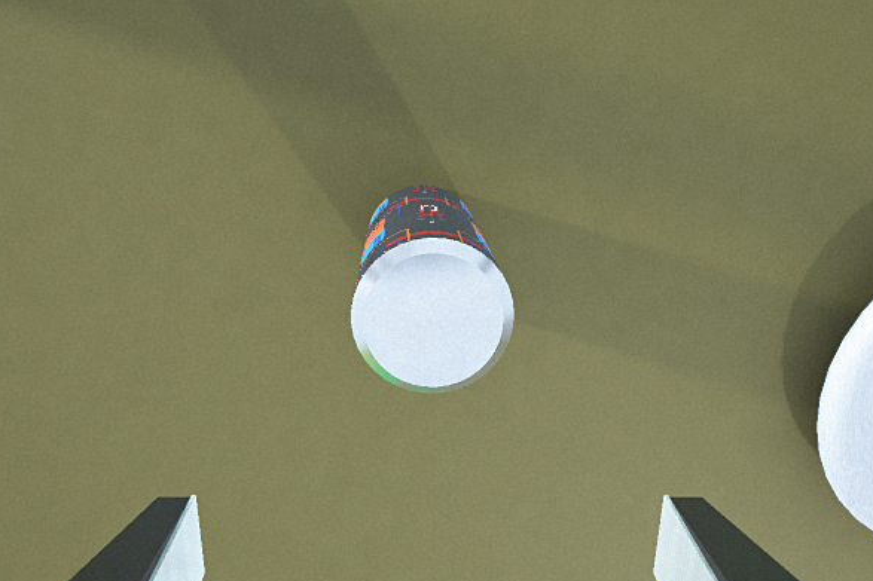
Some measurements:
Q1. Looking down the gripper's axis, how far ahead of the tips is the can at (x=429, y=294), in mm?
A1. 116 mm

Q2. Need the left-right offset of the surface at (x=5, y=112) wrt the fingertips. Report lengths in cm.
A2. Left: 19.0 cm

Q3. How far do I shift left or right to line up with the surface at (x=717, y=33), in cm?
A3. Right: 13.6 cm

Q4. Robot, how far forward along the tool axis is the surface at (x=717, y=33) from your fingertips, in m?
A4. 0.255 m

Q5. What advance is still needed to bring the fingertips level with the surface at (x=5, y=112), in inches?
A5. 9.8 in

